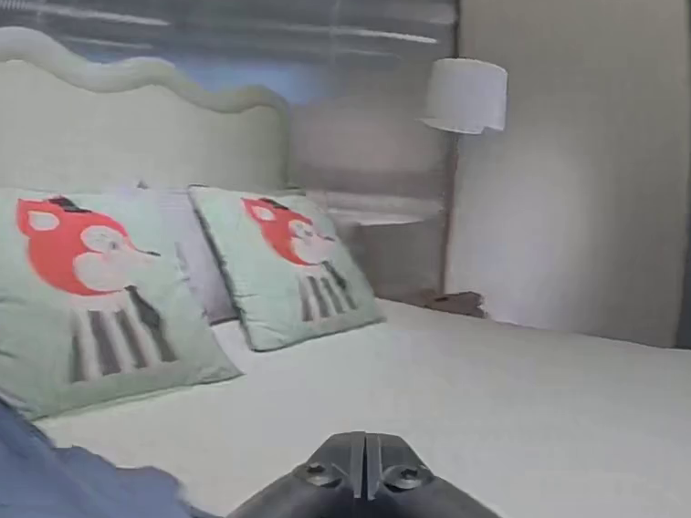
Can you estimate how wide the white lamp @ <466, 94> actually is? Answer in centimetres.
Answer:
35.4 cm
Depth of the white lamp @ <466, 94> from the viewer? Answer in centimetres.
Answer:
About 221.7 cm from the camera.
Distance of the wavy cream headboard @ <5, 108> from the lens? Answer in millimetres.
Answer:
Depth: 930 mm.
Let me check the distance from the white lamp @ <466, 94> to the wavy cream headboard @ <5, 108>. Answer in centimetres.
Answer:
The distance is about 179.0 cm.
